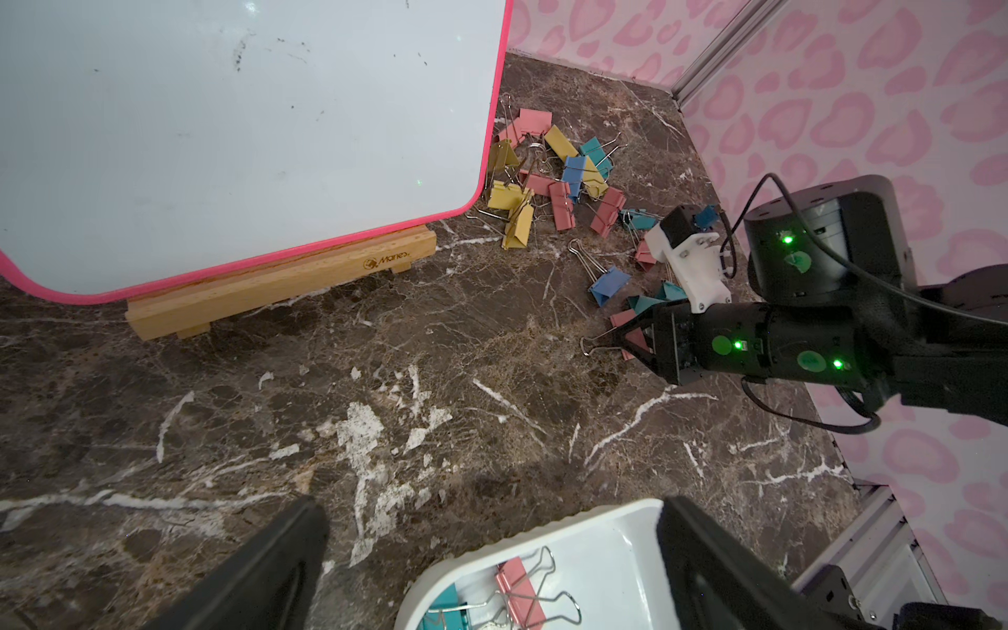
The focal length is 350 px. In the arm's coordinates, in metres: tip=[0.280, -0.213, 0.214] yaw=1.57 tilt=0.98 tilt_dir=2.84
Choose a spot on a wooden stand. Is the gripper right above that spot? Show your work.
Wooden stand: at (180, 311)
Going straight down, the gripper lands at: (382, 501)
Gap right in the image ≈ -0.133 m
Gap up in the image ≈ 0.092 m
Image right, in the arm's axes = (cos(yaw), sin(yaw)) = (cos(1.57), sin(1.57)) = (0.001, 1.000)
Image up, in the arm's axes = (-sin(yaw), cos(yaw)) = (-1.000, 0.001)
Move = gap right × image right + gap up × image up = -0.133 × (0.001, 1.000) + 0.092 × (-1.000, 0.001) = (-0.092, -0.133) m
New position = tip + move = (0.280, -0.213) + (-0.092, -0.133) = (0.188, -0.346) m
Distance to move = √((-0.092)² + (-0.133)²) = 0.162 m
Lined up (within 0.02 m)? 0.162 ≥ 0.02, so no
